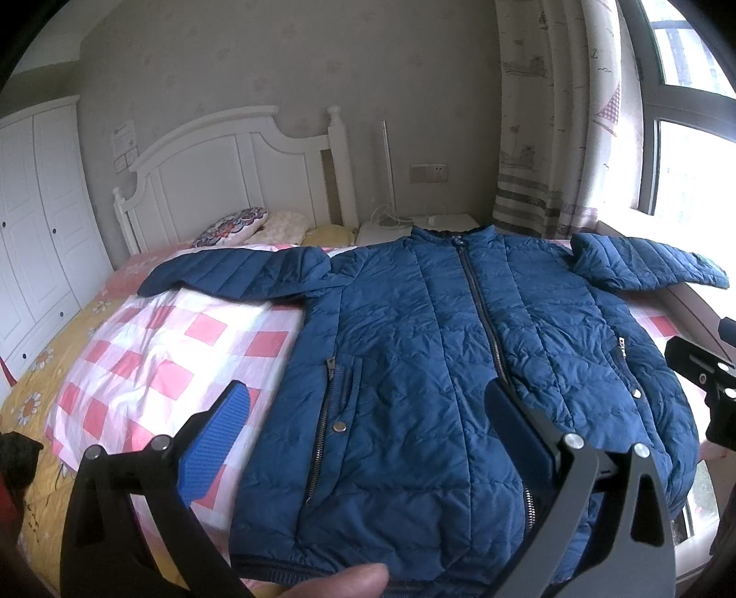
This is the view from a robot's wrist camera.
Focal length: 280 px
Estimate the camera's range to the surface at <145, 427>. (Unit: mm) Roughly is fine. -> In this image, the depth of the surface at <145, 427> is roughly 240 millimeters.
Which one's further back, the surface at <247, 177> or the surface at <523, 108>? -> Of the surface at <247, 177> and the surface at <523, 108>, the one sitting further away is the surface at <247, 177>.
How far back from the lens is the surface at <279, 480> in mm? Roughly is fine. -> The surface at <279, 480> appears at a camera distance of 206 millimeters.
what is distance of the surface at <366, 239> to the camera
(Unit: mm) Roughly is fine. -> Judging by eye, the surface at <366, 239> is 1103 millimeters from the camera.
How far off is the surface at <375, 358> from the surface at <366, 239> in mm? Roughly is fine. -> The surface at <366, 239> and the surface at <375, 358> are 846 millimeters apart.
